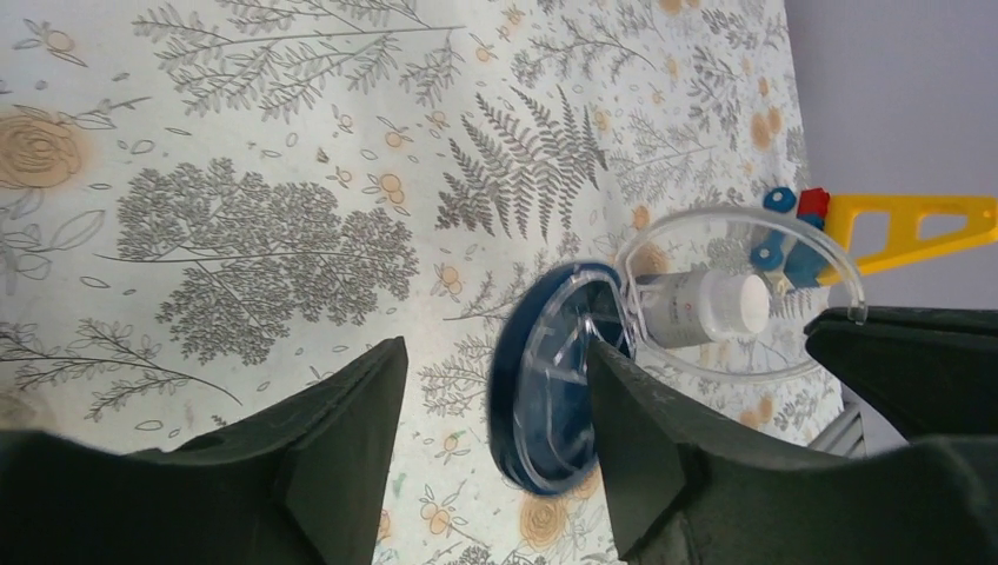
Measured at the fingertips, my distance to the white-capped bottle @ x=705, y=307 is 0.223 metres.
